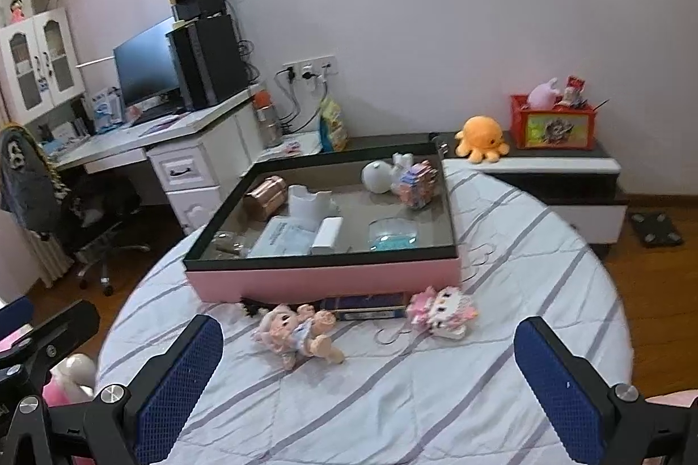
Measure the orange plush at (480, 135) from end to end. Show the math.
Physical size ≈ 15.3 cm
Endpoints: (478, 115), (483, 158)
Size in pixels = √((483 − 478)² + (158 − 115)²) = 43 px
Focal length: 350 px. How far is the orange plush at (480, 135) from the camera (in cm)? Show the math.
Depth = focal length × physical size ÷ size in pixels = 350 × 15.3 ÷ 43 = 124.5 cm
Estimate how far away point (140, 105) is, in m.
1.663
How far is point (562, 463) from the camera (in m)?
0.160
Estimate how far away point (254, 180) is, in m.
0.511
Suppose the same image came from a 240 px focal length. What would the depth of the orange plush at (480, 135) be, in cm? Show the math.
Depth = focal length × physical size ÷ size in pixels = 240 × 15.3 ÷ 43 = 85.4 cm
